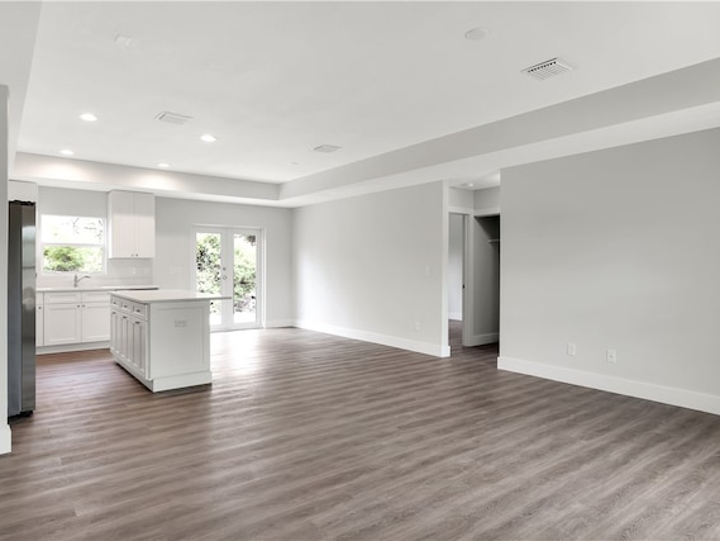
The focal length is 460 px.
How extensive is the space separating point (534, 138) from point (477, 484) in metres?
3.18

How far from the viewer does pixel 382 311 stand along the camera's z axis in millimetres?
7371

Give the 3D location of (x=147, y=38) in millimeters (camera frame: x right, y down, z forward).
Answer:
(-1389, -1511, 2950)

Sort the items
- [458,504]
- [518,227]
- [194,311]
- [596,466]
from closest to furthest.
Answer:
[458,504]
[596,466]
[194,311]
[518,227]

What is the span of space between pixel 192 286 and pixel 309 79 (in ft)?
18.6

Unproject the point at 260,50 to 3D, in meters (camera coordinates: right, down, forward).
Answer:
(-0.69, -1.51, 3.13)

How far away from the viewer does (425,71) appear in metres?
3.51

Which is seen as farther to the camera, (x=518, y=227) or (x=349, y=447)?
(x=518, y=227)

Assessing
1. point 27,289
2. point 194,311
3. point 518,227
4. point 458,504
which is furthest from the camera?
point 518,227

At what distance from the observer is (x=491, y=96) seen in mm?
4036

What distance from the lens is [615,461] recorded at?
9.91ft

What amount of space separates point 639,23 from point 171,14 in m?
2.81

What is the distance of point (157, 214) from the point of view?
7885 millimetres

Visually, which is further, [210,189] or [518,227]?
[210,189]

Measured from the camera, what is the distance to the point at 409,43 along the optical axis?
306 cm

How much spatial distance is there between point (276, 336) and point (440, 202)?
3.79 metres

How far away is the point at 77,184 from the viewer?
6.61 m

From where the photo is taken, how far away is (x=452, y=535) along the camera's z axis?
7.11 feet

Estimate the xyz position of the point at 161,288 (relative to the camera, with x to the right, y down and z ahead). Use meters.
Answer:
(-3.48, 0.31, 7.91)

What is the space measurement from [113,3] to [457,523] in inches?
131

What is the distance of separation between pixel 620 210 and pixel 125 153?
598 centimetres

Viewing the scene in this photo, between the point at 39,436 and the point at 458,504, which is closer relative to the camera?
the point at 458,504

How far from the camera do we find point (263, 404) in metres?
4.12
